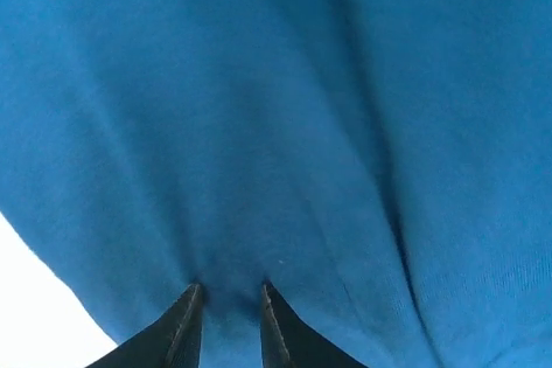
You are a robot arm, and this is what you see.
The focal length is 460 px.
Relative to my fingers, the navy cloth at <364, 130> is on my right.
Depth-wise, along the approach, the navy cloth at <364, 130> lies in front of the fingers by 1.4 cm.
